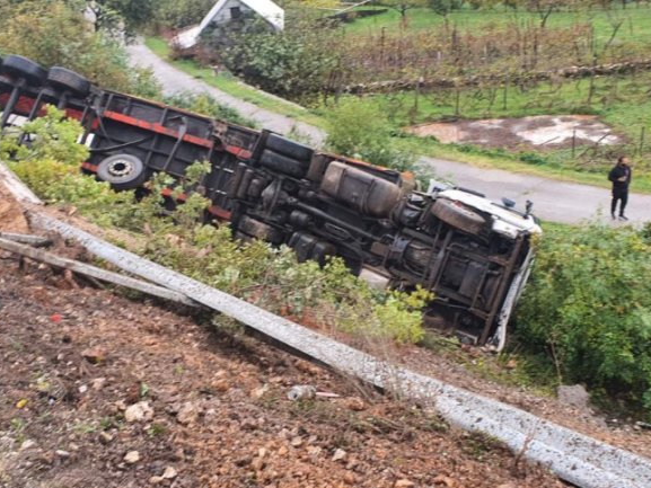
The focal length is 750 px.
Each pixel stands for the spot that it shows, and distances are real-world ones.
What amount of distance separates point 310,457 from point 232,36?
77.9 ft

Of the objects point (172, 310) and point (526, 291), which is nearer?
point (172, 310)

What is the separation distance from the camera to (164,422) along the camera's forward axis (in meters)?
3.95

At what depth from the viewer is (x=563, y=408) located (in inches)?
244

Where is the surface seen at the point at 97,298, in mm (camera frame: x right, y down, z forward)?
(-1715, 407, 5643)

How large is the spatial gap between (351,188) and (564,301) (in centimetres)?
298

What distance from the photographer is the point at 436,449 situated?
4.07 metres

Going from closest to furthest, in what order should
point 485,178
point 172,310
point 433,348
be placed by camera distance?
point 172,310 < point 433,348 < point 485,178

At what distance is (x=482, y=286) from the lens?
29.8 ft

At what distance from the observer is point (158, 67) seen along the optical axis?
89.5 ft

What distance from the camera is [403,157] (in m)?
13.4

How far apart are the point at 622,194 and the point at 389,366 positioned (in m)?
9.68

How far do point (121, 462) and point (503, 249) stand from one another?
6.40 metres

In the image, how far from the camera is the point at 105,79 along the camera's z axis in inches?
680

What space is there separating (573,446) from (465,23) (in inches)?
1040

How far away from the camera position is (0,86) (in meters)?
12.5

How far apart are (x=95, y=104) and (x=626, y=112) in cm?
1368

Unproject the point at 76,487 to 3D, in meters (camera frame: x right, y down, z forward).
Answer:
(-1.14, 1.11, 3.42)

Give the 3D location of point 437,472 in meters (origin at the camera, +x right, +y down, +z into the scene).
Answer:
(0.57, 1.16, 3.83)

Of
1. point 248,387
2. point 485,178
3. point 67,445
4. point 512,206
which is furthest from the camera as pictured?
point 485,178

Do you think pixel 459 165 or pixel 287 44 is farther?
pixel 287 44

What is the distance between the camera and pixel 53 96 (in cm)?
1223

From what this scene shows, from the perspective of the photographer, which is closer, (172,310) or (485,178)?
(172,310)
